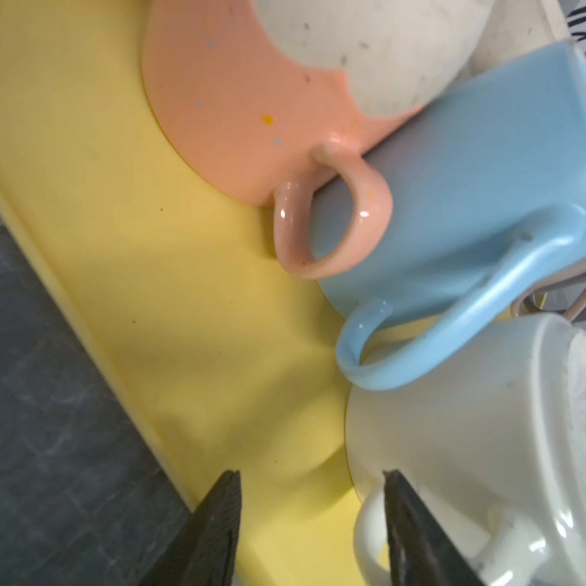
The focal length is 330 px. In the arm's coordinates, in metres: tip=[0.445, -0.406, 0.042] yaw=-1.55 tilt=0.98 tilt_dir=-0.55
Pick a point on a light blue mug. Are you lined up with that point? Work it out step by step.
Light blue mug: at (503, 167)
Going straight down, the gripper lands at: (257, 473)
Offset right in the image ≈ 0.028 m
Offset up in the image ≈ 0.082 m
Image right, in the arm's axes = (cos(yaw), sin(yaw)) = (cos(-1.55), sin(-1.55)) = (0.021, -1.000)
Image up, in the arm's axes = (-sin(yaw), cos(yaw)) = (1.000, 0.021)
Move = offset right · image right + offset up · image up = 0.028 · (0.021, -1.000) + 0.082 · (1.000, 0.021) = (0.083, -0.026) m
Target = tip + move = (0.445, -0.406) + (0.083, -0.026) = (0.528, -0.432) m
Distance to move = √(0.083² + (-0.026)²) = 0.087 m
Lined up (within 0.02 m)? 0.087 ≥ 0.02, so no
